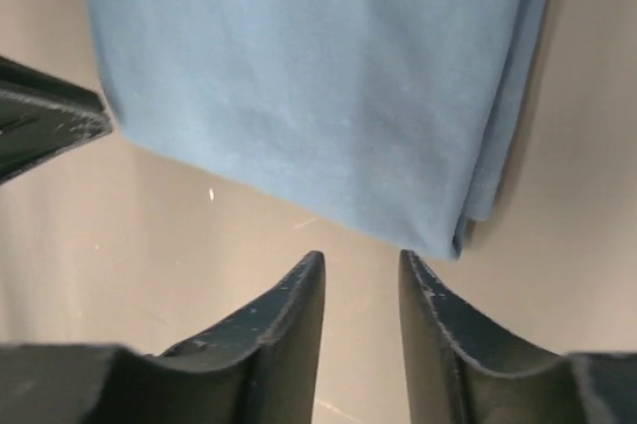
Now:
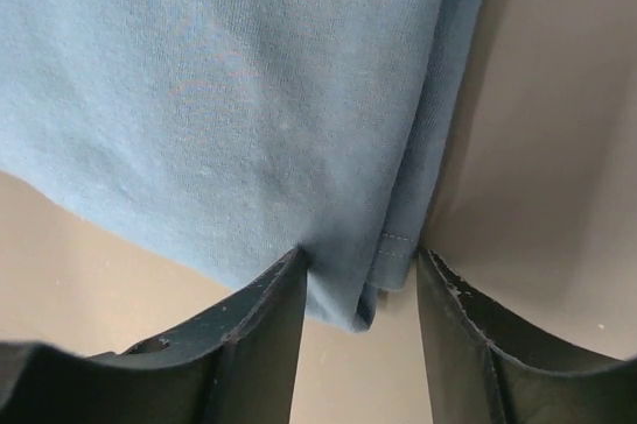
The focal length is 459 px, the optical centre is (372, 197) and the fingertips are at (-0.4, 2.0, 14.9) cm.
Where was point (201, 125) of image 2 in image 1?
[346, 86]
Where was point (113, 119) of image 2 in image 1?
[280, 89]
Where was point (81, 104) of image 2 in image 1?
[255, 82]
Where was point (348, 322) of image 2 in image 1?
[445, 251]
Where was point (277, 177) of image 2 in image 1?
[397, 126]
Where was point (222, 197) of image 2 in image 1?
[355, 142]
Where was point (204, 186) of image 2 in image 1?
[343, 134]
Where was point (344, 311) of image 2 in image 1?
[442, 242]
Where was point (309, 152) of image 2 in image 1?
[422, 106]
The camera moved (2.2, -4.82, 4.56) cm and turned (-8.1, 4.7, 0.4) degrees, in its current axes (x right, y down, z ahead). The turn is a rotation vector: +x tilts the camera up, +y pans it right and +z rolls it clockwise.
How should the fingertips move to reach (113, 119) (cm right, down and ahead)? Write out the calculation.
Same point in image 1: (280, 89)
Lens distortion: small
With the camera's turn undone = (280, 89) rotated by (8.1, -4.7, -0.4) degrees = (234, 15)
Shift in x = 234 − 113 = 121 px
Pixels from centre = 234 − 372 = -138 px
Depth = (focal length × move right − pixels from centre × move ahead) ÷ shift = (459 × 2.2 − (-138) × 4.56) ÷ 121 = (1009.8 − (-629.28)) ÷ 121 = 1639.08 ÷ 121 = 13.5 cm
Right of the camera = (x − centre x) × depth ÷ focal length = (113 − 372) × 13.5 ÷ 459 = -7.6 cm
Down from the camera = (y − centre y) × depth ÷ focal length = (119 − 197) × 13.5 ÷ 459 = -2.3 cm
Offset = (right, down, depth) − fingertips = (-7.6, -2.3, 13.5) − (-0.4, 2.0, 14.9) = (-7.2, -4.3, -1.4) cm
Between the fingers? no
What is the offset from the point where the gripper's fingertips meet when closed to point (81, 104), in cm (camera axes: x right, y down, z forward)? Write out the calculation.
Same point in image 1: (255, 82)
Lens distortion: small
With the camera's turn undone = (255, 82) rotated by (8.1, -4.7, -0.4) degrees = (206, 7)
Shift in x = 206 − 81 = 125 px
Pixels from centre = 206 − 372 = -166 px
Depth = (focal length × move right − pixels from centre × move ahead) ÷ shift = (459 × 2.2 − (-166) × 4.56) ÷ 125 = (1009.8 − (-756.96)) ÷ 125 = 1766.76 ÷ 125 = 14.1 cm
Right of the camera = (x − centre x) × depth ÷ focal length = (81 − 372) × 14.1 ÷ 459 = -8.9 cm
Down from the camera = (y − centre y) × depth ÷ focal length = (104 − 197) × 14.1 ÷ 459 = -2.9 cm
Offset = (right, down, depth) − fingertips = (-8.9, -2.9, 14.1) − (-0.4, 2.0, 14.9) = (-8.5, -4.9, -0.8) cm
Between the fingers? no
